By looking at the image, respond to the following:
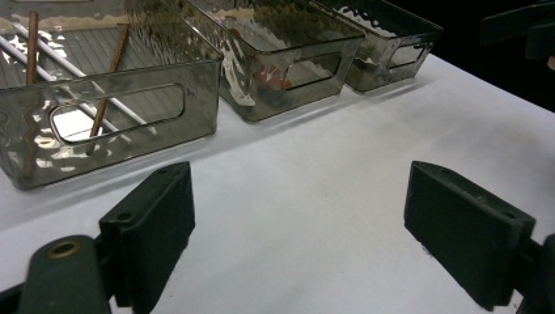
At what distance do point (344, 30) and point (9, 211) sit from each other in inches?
13.58

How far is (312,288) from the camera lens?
0.592 feet

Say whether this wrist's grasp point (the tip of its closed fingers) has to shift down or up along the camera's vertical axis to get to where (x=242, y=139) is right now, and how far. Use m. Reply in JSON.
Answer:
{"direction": "up", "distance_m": 0.024}

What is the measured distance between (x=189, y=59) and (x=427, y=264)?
0.871ft

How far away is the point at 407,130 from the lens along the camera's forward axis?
1.112 feet

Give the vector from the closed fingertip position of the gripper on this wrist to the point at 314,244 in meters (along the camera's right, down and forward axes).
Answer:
(0.017, 0.055, 0.090)

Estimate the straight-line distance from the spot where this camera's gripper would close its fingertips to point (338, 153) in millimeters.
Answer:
176

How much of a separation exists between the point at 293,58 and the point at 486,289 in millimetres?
231

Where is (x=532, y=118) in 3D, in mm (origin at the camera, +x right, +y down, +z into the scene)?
(388, -59, 429)

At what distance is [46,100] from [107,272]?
14.8cm

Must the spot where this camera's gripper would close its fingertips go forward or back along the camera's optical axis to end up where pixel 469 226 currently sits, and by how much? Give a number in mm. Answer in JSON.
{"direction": "back", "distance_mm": 41}

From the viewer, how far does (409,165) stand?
0.290m

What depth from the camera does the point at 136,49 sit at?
0.348m

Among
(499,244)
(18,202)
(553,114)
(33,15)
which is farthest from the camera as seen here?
(553,114)

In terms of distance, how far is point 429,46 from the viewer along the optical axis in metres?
0.410

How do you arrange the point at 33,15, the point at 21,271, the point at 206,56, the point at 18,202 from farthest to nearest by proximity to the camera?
1. the point at 33,15
2. the point at 206,56
3. the point at 18,202
4. the point at 21,271

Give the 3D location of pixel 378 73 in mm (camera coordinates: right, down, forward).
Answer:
(133, -109, 372)

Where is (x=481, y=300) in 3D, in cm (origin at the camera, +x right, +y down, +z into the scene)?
(5.2, 3.6, 7.1)

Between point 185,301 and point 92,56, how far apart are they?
0.296 meters

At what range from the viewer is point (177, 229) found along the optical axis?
0.081 meters

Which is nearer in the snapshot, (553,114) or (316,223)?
(316,223)

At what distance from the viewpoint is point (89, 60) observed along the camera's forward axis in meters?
0.311

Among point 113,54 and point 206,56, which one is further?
point 113,54

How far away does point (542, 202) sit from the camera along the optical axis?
0.953 ft

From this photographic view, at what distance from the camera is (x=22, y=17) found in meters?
0.323

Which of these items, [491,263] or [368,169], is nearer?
[491,263]

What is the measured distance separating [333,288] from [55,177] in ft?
0.660
